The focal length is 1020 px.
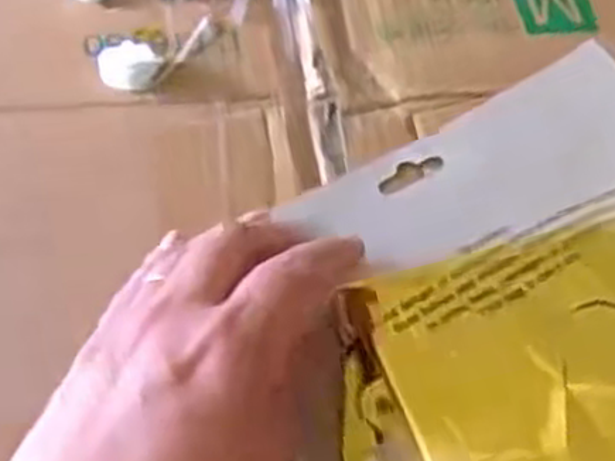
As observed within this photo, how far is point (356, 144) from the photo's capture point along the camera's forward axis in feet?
1.319

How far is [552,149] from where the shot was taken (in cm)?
39.4

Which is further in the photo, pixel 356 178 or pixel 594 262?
pixel 356 178

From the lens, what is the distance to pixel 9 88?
409mm

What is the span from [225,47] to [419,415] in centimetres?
18.8

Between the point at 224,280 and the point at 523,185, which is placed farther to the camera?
the point at 523,185

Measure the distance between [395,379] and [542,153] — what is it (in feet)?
0.385

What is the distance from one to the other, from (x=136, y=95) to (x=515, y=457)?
0.681 feet

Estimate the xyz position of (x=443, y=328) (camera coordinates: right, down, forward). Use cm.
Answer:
(4.5, 3.2, 33.6)

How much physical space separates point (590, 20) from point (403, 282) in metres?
0.175

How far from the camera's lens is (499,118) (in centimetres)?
40.6

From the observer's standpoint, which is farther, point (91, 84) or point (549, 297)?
point (91, 84)

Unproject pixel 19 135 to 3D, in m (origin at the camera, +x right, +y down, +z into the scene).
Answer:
(-0.112, -0.037, 0.396)

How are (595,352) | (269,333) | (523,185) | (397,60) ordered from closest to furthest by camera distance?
(269,333) → (595,352) → (523,185) → (397,60)

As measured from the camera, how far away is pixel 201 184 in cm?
38.7

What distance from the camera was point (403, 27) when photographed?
44.5cm

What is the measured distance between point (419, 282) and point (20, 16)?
0.685 feet

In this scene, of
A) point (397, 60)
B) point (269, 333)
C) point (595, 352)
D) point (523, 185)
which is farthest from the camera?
point (397, 60)

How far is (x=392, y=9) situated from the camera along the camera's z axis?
45.1cm

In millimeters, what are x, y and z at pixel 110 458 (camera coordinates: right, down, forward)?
(-50, 59, 262)

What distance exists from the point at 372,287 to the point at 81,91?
0.147m

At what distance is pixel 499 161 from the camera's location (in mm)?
394

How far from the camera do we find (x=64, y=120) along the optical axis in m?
0.401
